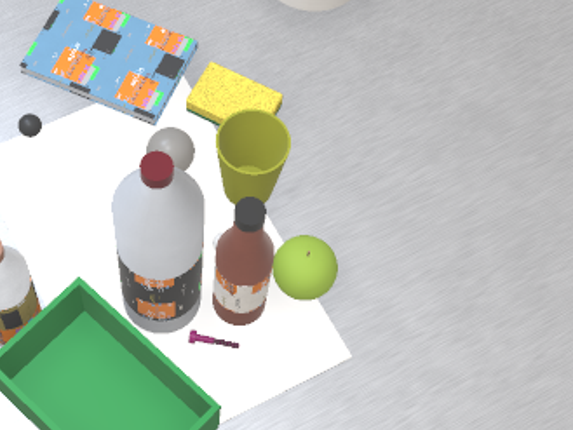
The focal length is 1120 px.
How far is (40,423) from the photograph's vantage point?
113.5cm

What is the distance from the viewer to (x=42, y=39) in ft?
4.532

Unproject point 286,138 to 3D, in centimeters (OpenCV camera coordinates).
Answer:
(-0.1, -8.5, 124.6)

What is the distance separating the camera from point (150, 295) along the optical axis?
1141mm

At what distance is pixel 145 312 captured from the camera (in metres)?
1.191

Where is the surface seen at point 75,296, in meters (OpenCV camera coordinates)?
(-0.226, 0.088, 1.192)

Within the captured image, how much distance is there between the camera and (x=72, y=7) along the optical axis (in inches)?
55.33

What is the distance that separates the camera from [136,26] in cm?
140.1

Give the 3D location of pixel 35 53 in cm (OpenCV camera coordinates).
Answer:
(-31.0, -20.0, 137.2)

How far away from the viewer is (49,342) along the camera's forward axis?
122.0 centimetres

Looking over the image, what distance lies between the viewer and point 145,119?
1356 mm

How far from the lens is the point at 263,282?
1165 millimetres
